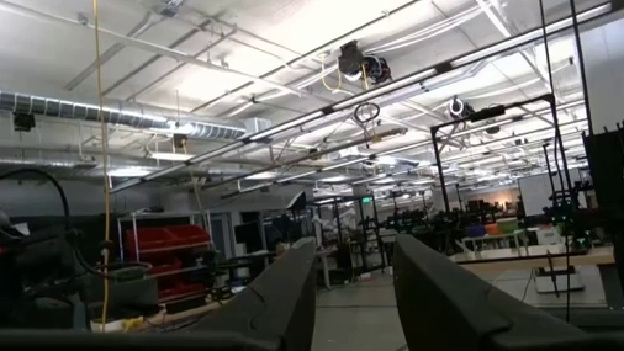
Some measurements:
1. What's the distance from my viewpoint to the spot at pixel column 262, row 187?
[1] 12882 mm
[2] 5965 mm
2
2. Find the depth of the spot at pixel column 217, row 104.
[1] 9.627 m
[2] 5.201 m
2
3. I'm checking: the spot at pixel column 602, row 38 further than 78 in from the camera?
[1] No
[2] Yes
2
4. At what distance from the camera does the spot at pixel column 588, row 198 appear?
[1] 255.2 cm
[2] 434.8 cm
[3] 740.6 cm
1
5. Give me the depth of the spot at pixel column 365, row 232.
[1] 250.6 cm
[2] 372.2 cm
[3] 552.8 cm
3
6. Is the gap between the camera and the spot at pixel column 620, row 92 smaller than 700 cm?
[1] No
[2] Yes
2
